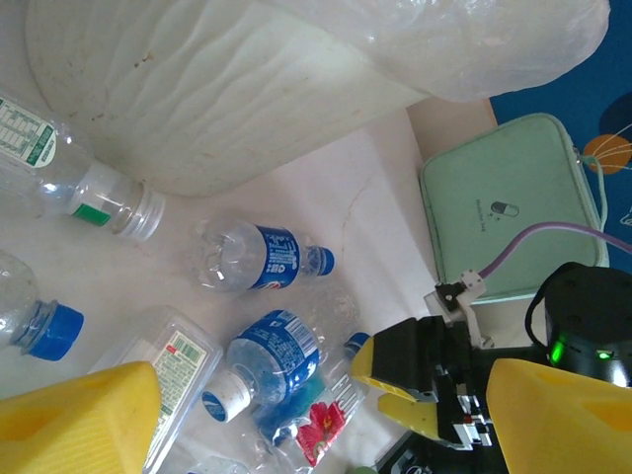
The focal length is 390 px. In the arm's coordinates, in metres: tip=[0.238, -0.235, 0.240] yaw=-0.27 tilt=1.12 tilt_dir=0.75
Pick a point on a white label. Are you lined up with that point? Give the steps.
White label: pixel (179, 362)
Where the gripper would land if lowered straight down: (56, 401)
Offset right in the image ≈ 0.046 m
Offset up in the image ≈ 0.021 m
Image right, in the arm's axes = (cos(yaw), sin(yaw)) = (cos(-0.27), sin(-0.27)) = (0.964, -0.267)
Image up, in the arm's axes = (-sin(yaw), cos(yaw)) = (0.267, 0.964)
Move = offset right · image right + offset up · image up = 0.046 · (0.964, -0.267) + 0.021 · (0.267, 0.964) = (0.050, 0.008) m
Target = tip + move = (0.238, -0.235) + (0.050, 0.008) = (0.288, -0.227) m
Length of the move = √(0.050² + 0.008²) = 0.051 m
Lined up (within 0.02 m)? 0.051 ≥ 0.02, so no
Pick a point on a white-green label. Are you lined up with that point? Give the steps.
White-green label: pixel (27, 137)
Where the gripper would land if lowered straight down: (56, 401)
Offset right in the image ≈ -0.061 m
Offset up in the image ≈ 0.129 m
Image right, in the arm's axes = (cos(yaw), sin(yaw)) = (cos(-0.27), sin(-0.27)) = (0.964, -0.267)
Image up, in the arm's axes = (-sin(yaw), cos(yaw)) = (0.267, 0.964)
Move = offset right · image right + offset up · image up = -0.061 · (0.964, -0.267) + 0.129 · (0.267, 0.964) = (-0.024, 0.141) m
Target = tip + move = (0.238, -0.235) + (-0.024, 0.141) = (0.214, -0.094) m
Length of the move = √((-0.024)² + 0.141²) = 0.143 m
Lined up (within 0.02 m)? 0.143 ≥ 0.02, so no
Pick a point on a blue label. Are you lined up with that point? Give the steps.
Blue label: pixel (281, 266)
Where the gripper would land if lowered straight down: (56, 401)
Offset right in the image ≈ 0.128 m
Offset up in the image ≈ 0.105 m
Image right, in the arm's axes = (cos(yaw), sin(yaw)) = (cos(-0.27), sin(-0.27)) = (0.964, -0.267)
Image up, in the arm's axes = (-sin(yaw), cos(yaw)) = (0.267, 0.964)
Move = offset right · image right + offset up · image up = 0.128 · (0.964, -0.267) + 0.105 · (0.267, 0.964) = (0.151, 0.067) m
Target = tip + move = (0.238, -0.235) + (0.151, 0.067) = (0.389, -0.168) m
Length of the move = √(0.151² + 0.067²) = 0.165 m
Lined up (within 0.02 m)? 0.165 ≥ 0.02, so no
